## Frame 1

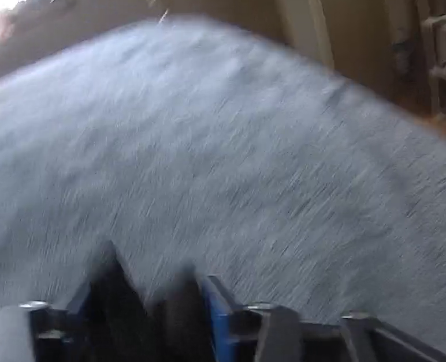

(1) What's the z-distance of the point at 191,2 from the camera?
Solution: Roughly 218.2 cm
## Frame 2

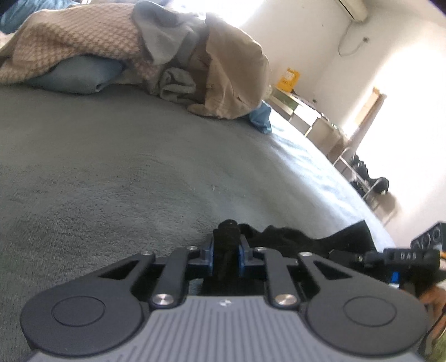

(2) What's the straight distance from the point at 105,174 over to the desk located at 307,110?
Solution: Roughly 210.5 cm
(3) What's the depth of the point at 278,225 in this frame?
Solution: Roughly 24.5 cm
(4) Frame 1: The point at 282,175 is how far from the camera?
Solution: Roughly 28.4 cm
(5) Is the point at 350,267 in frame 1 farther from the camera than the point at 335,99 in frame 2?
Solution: Nope
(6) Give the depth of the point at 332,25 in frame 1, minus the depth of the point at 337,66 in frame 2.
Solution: -66.4 cm
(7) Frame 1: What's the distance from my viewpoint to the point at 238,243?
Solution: Roughly 23.2 cm
